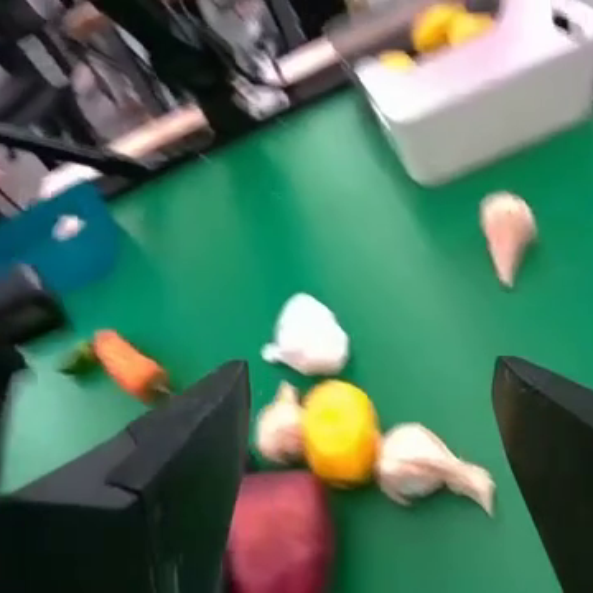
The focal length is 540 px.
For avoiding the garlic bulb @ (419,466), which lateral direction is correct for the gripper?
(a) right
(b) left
b

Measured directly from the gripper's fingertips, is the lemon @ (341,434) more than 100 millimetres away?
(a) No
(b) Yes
b

